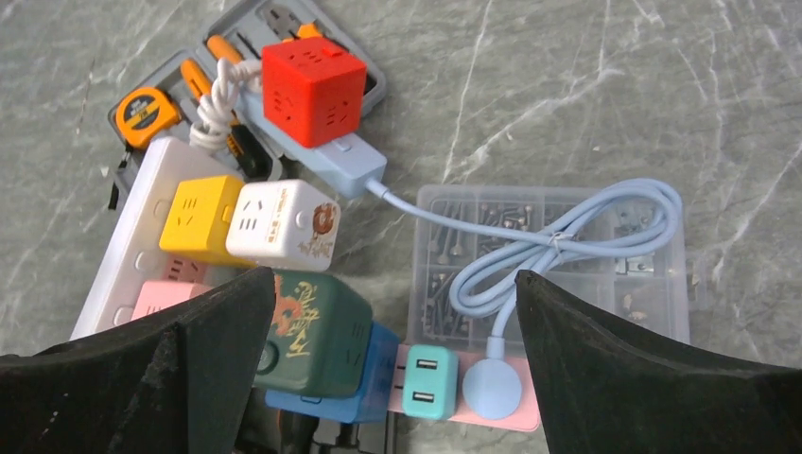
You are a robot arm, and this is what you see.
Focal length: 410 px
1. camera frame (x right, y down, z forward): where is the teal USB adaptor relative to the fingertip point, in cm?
(2.0, 6.1, 9.1)
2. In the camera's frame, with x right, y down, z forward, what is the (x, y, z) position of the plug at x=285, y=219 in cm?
(-8.3, -0.3, 27.5)
